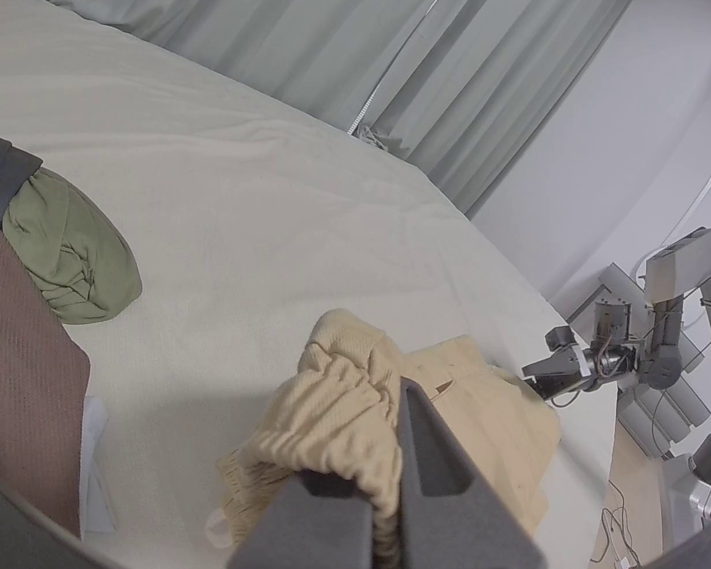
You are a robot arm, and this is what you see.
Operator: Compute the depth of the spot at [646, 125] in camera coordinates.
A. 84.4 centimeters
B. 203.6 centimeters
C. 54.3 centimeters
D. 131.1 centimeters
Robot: D.
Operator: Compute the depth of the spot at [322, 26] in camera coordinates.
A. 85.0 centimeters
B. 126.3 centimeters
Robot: A.
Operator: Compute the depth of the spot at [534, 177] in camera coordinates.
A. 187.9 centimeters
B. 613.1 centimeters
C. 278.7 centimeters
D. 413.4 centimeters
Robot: A.
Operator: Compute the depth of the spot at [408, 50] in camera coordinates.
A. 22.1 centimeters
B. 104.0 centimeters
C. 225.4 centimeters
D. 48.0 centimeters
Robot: B.
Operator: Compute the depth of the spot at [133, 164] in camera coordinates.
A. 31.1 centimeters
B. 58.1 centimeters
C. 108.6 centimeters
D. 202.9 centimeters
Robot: A.
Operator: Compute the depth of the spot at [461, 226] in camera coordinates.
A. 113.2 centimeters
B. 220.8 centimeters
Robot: A.
